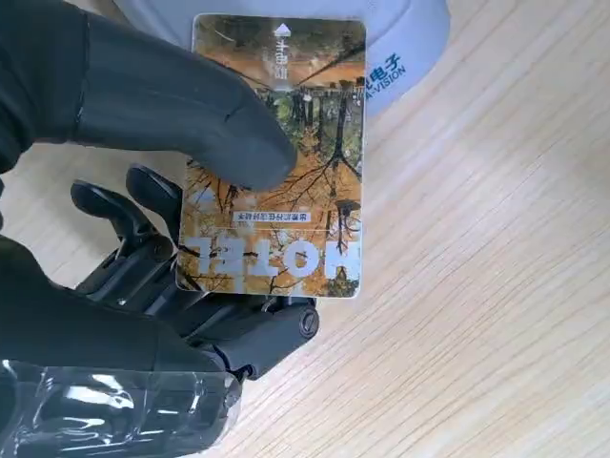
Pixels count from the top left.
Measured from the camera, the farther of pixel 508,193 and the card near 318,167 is pixel 508,193.
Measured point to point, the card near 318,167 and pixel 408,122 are 0.065 m apart.
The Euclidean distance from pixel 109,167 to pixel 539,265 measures 0.203 m.
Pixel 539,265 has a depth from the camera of 0.197 m.
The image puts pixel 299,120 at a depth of 0.128 m.
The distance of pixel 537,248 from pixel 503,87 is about 0.075 m.
